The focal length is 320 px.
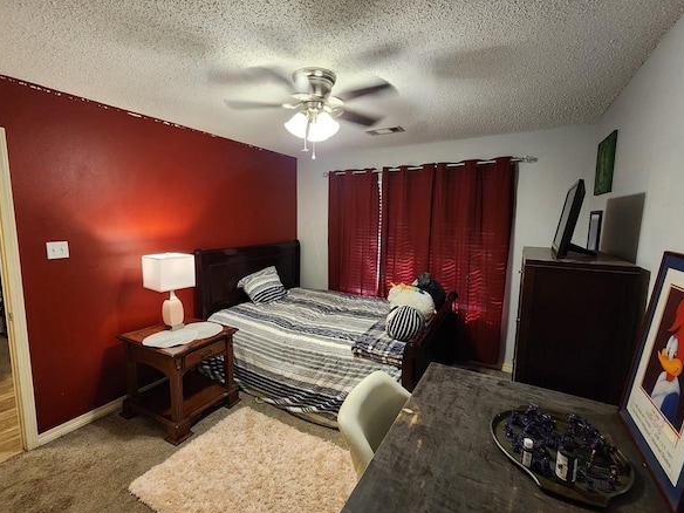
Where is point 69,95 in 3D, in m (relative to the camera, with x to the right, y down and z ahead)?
(-1.87, -1.11, 2.10)

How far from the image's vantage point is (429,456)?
3.12ft

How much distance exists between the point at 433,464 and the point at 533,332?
37.5 inches

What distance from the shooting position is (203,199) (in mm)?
3104

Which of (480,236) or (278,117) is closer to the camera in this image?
(278,117)

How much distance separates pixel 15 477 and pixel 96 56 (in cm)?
245

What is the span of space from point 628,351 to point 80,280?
10.8 feet

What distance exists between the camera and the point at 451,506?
2.60 feet

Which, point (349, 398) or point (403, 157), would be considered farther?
point (403, 157)

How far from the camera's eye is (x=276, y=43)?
148 centimetres

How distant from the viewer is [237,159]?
11.2 feet

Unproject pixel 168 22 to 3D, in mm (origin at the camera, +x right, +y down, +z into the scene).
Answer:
(-745, -998, 1319)

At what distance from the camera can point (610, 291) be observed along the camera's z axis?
146cm

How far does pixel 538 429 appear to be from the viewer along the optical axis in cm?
104

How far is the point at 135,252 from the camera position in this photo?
256 cm

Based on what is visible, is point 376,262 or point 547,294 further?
point 376,262

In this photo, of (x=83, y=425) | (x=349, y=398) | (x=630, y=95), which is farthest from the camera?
(x=83, y=425)

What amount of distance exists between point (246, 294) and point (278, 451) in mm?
1766

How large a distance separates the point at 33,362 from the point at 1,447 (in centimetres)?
62

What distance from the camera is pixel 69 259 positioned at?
2169 millimetres

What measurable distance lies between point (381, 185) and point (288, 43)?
2343 millimetres

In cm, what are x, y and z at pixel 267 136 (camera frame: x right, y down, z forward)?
(-76, -123, 319)

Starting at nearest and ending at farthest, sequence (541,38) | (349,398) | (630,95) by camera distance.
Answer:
(349,398), (541,38), (630,95)
